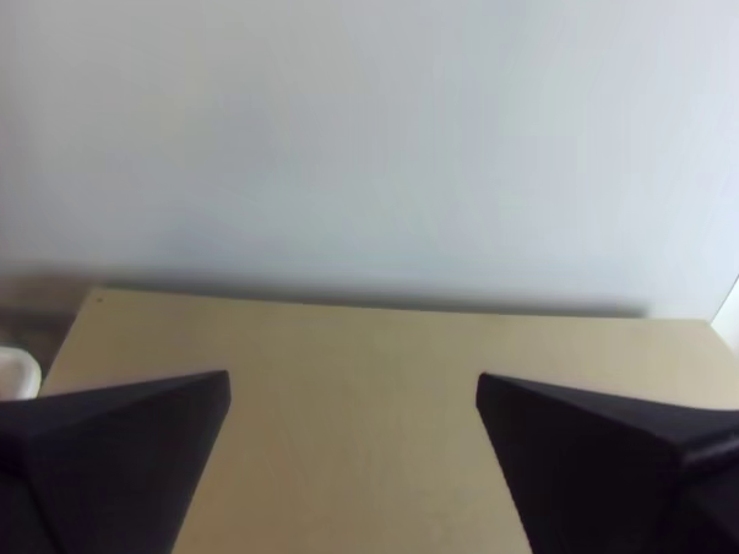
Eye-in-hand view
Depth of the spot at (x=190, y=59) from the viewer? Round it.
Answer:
roughly 19 in
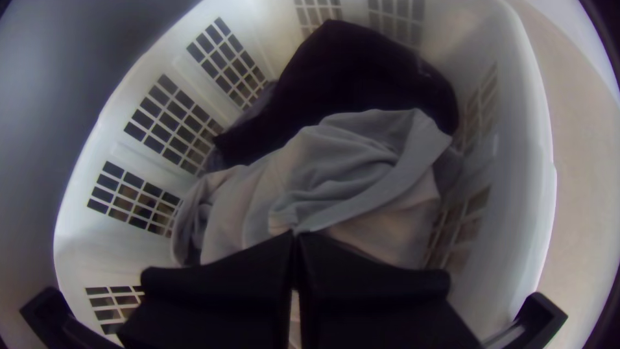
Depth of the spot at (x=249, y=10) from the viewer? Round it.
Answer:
roughly 12 in
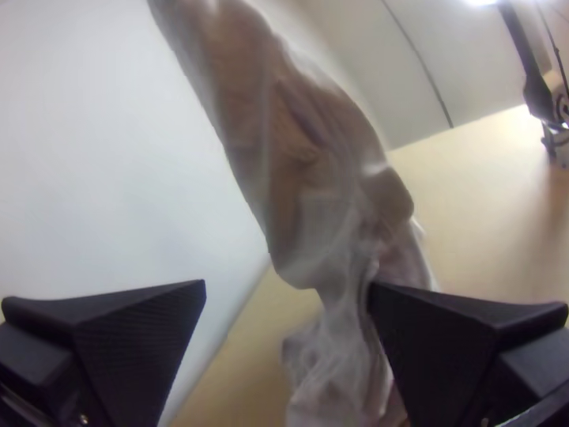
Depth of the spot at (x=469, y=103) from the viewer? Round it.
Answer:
roughly 55 in
